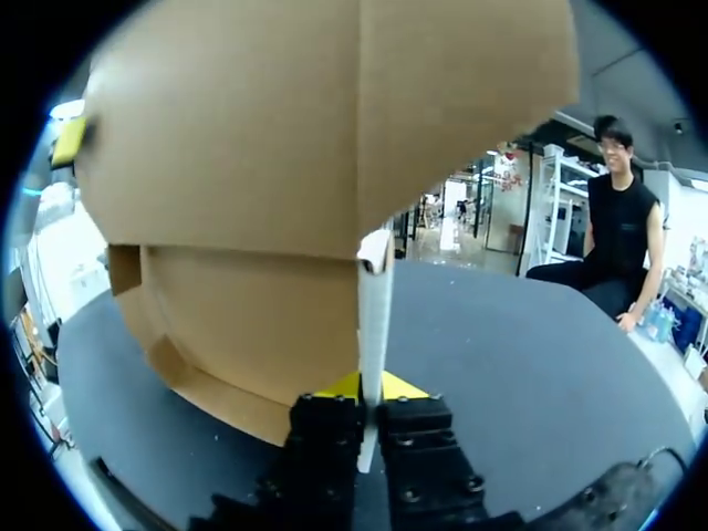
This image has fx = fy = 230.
**please estimate depth for the surface at (549, 181)
A: 315 cm B: 218 cm C: 151 cm**
B

**please estimate depth for the surface at (559, 313)
A: 33 cm B: 16 cm C: 11 cm D: 23 cm**
A

**please estimate depth for the surface at (204, 444)
A: 6 cm B: 3 cm C: 20 cm D: 11 cm**
D

